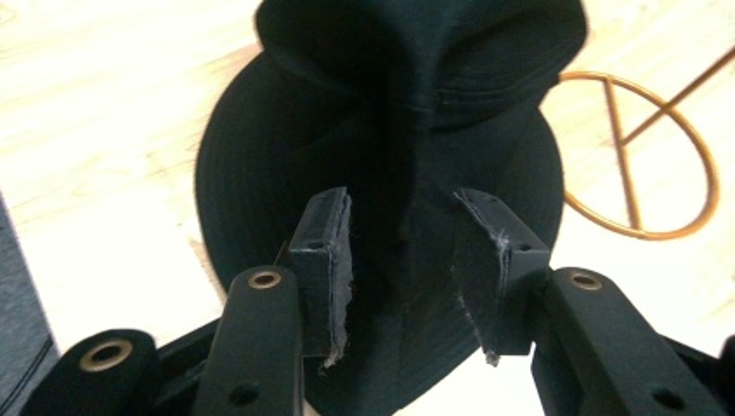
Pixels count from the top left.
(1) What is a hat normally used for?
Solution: A hat is worn on the head, often for shade, warmth or style.
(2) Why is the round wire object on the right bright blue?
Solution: The round wire object isn't blue; it is a gold or orange-brown colour.
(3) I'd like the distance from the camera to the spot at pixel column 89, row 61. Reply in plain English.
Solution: That's 27.5 centimeters.
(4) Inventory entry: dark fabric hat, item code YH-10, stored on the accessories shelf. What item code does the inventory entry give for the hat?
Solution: The inventory entry gives the item code YH-10.
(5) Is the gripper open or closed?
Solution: It is open.
